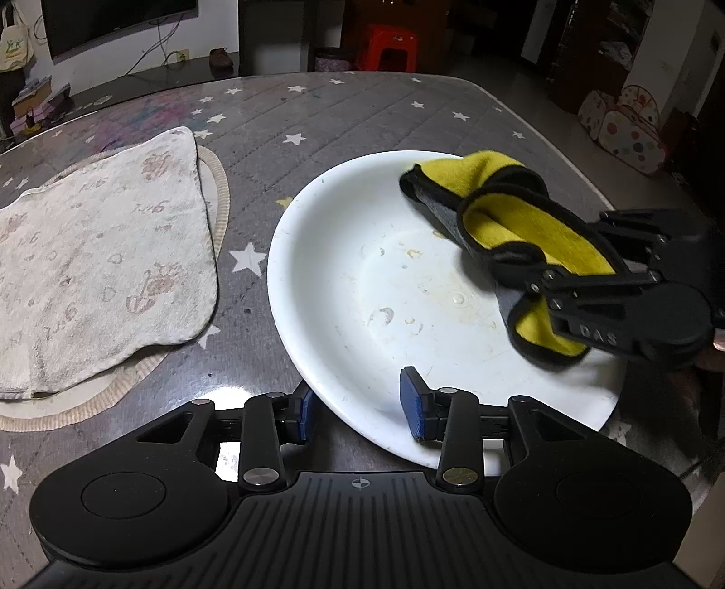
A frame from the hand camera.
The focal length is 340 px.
Measured from the camera, the farther of the counter at 362,113 and the bowl at 362,290 is the counter.
Measured from the camera, the farther of the cloth at 512,226 and the spot at pixel 174,487 is the cloth at 512,226.
Measured from the camera, the farther of the round mat at 212,181 and the spot at pixel 519,228 is the round mat at 212,181.
Measured from the camera, the farther of the spot at pixel 408,555 and the towel at 94,271 is the towel at 94,271.
Measured from the camera, the farther of the spot at pixel 580,92 and the spot at pixel 370,244 is the spot at pixel 580,92.
